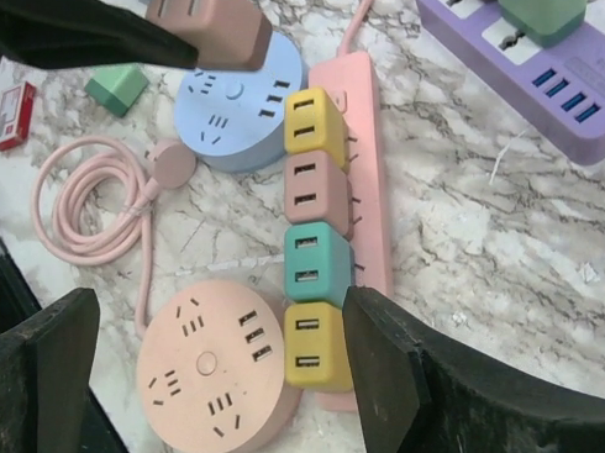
Sweeping the round blue socket away from the purple power strip means moving it which way in the image, left or right? left
If this image were rotated 180 degrees, on which side of the round blue socket would the purple power strip be, left or right? left
